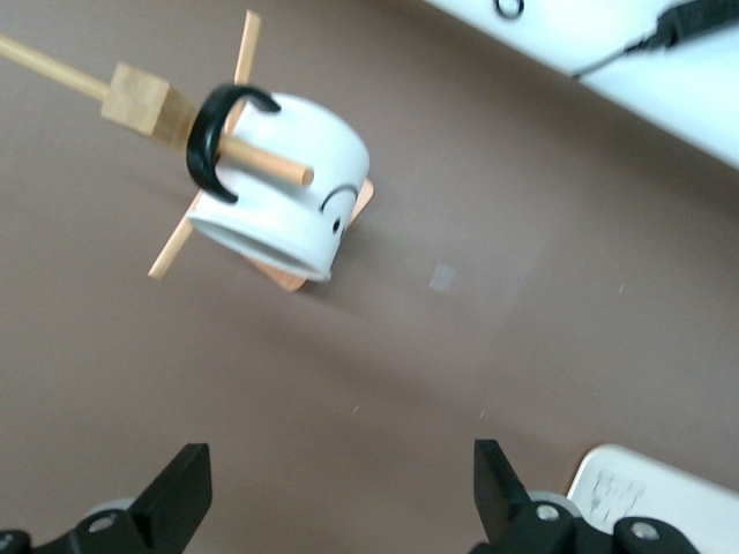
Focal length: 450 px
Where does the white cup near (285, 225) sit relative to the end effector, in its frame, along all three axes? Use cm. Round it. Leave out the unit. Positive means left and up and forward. [+4, +9, +9]
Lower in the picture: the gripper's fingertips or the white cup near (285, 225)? the gripper's fingertips
